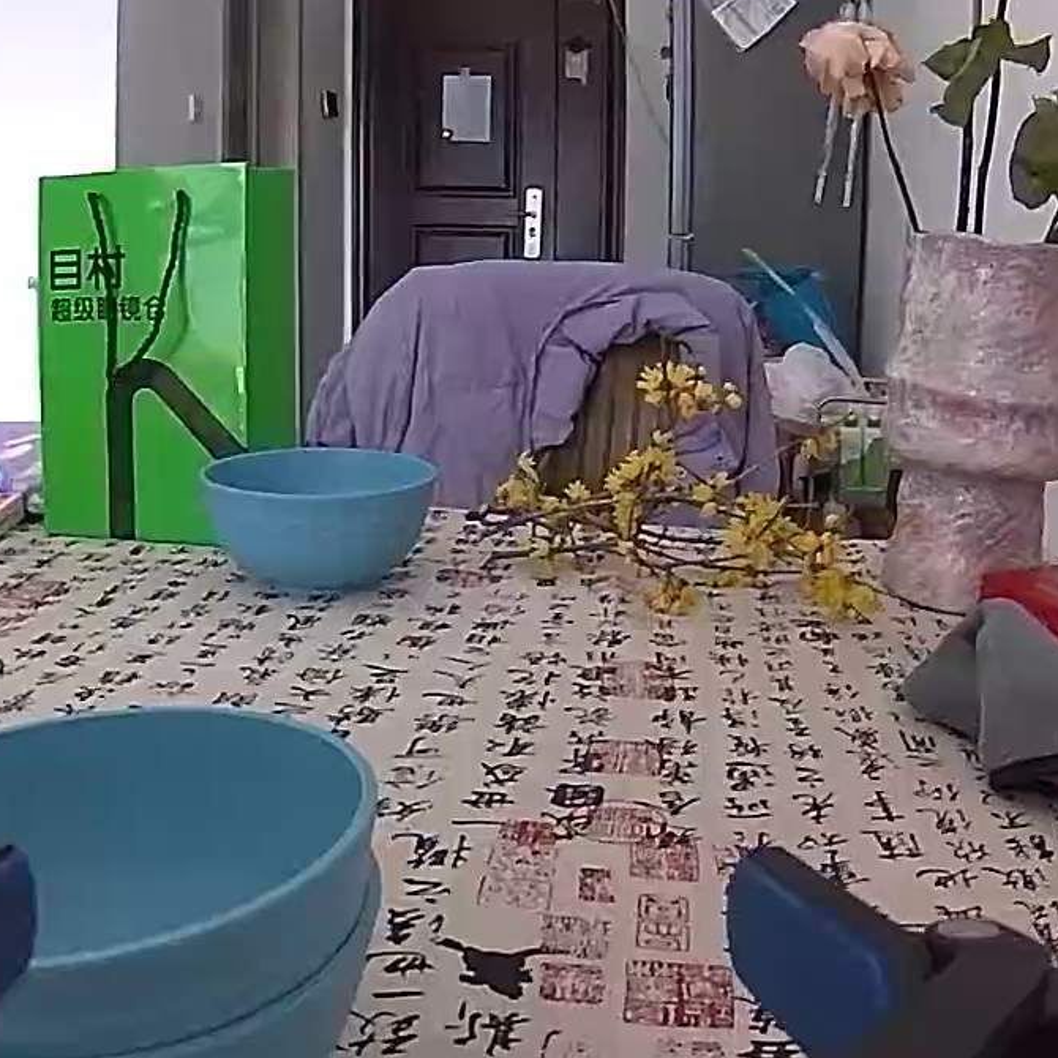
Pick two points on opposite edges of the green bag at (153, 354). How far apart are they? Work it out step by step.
Actual size ≈ 19.1 cm
Edges: (40, 356), (295, 352)
Size in pixels = √((295 - 40)² + (356 - 352)²) = 255 px
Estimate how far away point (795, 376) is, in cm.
224.6
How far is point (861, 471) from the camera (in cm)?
204.7
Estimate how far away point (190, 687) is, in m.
0.59
